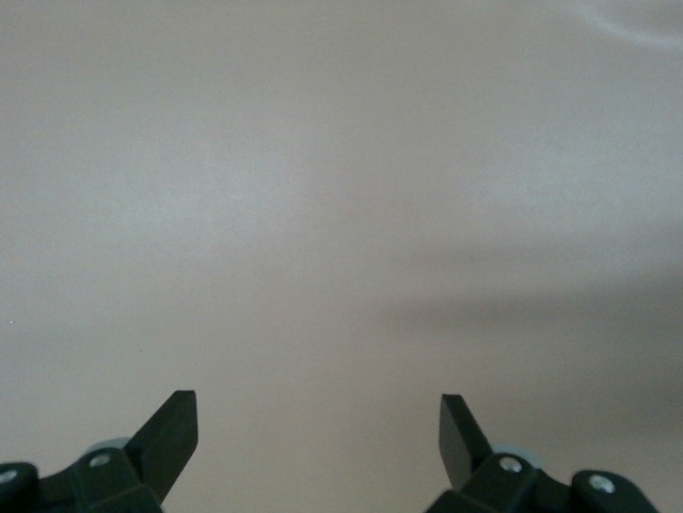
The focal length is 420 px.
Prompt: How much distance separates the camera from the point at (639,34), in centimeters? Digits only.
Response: 58

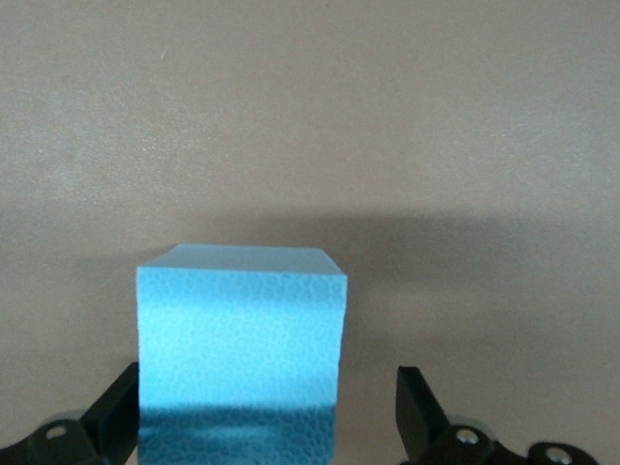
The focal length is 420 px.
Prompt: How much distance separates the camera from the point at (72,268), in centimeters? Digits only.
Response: 17

